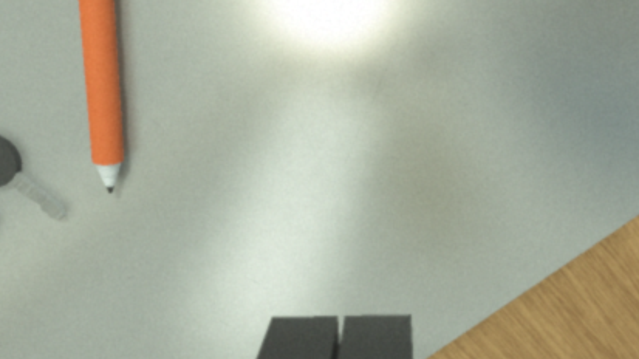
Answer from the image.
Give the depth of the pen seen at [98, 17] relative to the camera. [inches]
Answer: Close to 7.2 in.
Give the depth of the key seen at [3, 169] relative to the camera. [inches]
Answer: Close to 8.5 in.
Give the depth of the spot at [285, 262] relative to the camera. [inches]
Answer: Close to 8.8 in.
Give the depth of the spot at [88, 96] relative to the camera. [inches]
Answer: Close to 7.6 in.
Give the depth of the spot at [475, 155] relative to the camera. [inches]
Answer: Close to 7.8 in.
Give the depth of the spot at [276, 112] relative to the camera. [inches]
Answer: Close to 7.8 in.
